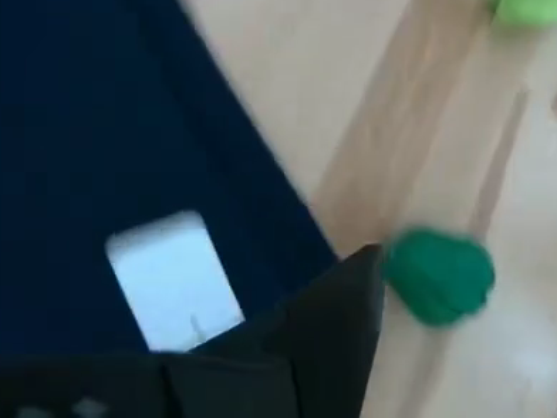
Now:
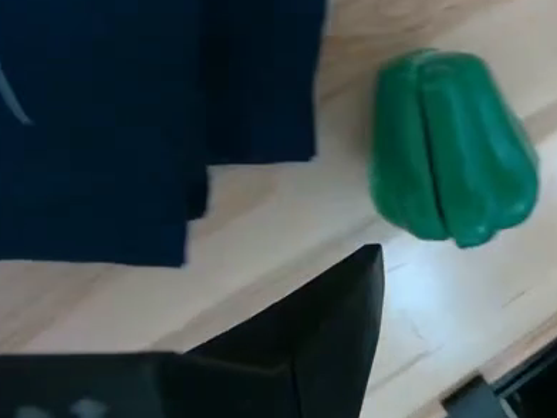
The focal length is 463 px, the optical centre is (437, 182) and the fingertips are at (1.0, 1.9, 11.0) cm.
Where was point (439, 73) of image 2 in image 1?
[405, 250]
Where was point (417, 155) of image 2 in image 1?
[420, 292]
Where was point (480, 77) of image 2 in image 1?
[428, 236]
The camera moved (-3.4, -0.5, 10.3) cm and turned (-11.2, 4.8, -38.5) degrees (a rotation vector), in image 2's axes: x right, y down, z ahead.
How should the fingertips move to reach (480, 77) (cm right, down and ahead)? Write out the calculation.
In image 1: (428, 236)
Lens distortion: small
Without the rotation = (428, 236) rotated by (11.2, -4.8, 38.5) degrees = (389, 122)
Disparity in x = 389 - 480 = -91 px
Pixels from centre = 389 - 437 = -48 px
Depth = (focal length * move right - pixels from centre * move ahead) / disparity = (463 * (-3.4) - (-48) * 10.3) / (-91) = (-1574.2 - (-494.4)) / (-91) = -1079.8 / (-91) = 11.9 cm
Right of the camera = (x - centre x) * depth / focal length = (480 - 437) * 11.9 / 463 = 1.1 cm
Down from the camera = (y - centre y) * depth / focal length = (77 - 182) * 11.9 / 463 = -2.7 cm
From the fingertips = (right, down, depth) - fingertips = (1.1, -2.7, 11.9) - (1.0, 1.9, 11.0) = (0.1, -4.6, 0.9) cm
Would closing now pinch that exact spot? no
